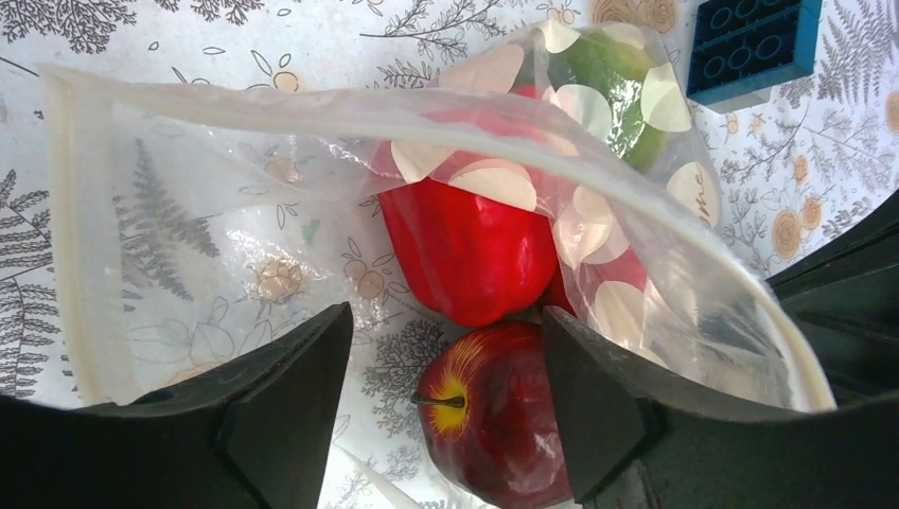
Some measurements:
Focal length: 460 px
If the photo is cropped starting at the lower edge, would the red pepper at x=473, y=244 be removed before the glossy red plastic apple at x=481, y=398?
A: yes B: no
B
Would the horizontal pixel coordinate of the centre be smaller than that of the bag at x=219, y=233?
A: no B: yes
A
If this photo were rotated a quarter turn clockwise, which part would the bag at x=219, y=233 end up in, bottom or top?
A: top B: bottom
A
